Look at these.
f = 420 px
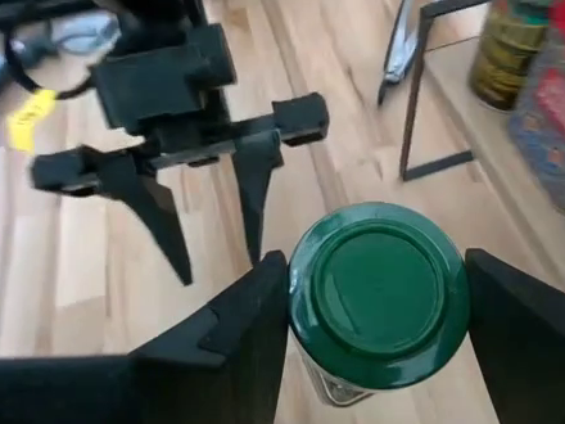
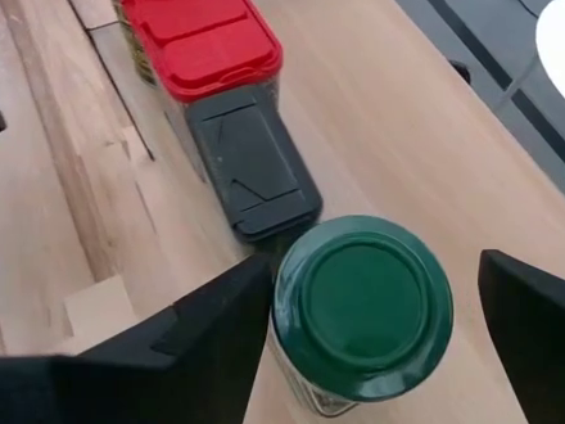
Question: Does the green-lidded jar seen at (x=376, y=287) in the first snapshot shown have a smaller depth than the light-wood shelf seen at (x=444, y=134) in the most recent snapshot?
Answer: yes

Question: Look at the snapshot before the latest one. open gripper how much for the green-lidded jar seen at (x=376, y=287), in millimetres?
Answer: around 42 millimeters

